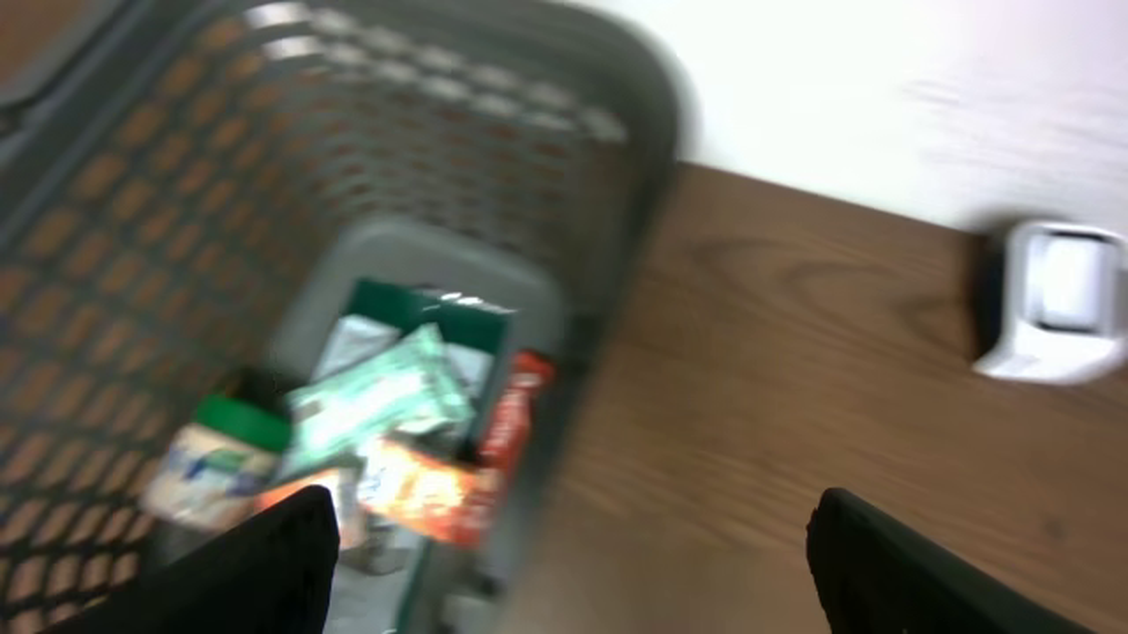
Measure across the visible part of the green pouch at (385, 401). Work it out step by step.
Physical size ≈ 13.7 cm
Edge pixels: (289, 445), (455, 371)
Size in the image = √((455 - 289)² + (445 - 371)²) = 182 px
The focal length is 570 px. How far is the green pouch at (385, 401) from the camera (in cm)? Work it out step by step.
Depth = focal length × physical size / size in the image = 570 × 13.7 / 182 = 42.9 cm
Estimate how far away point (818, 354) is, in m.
0.519
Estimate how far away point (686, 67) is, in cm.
46.8
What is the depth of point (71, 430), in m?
0.348
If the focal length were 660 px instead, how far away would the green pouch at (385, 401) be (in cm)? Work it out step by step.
Depth = focal length × physical size / size in the image = 660 × 13.7 / 182 = 49.7 cm
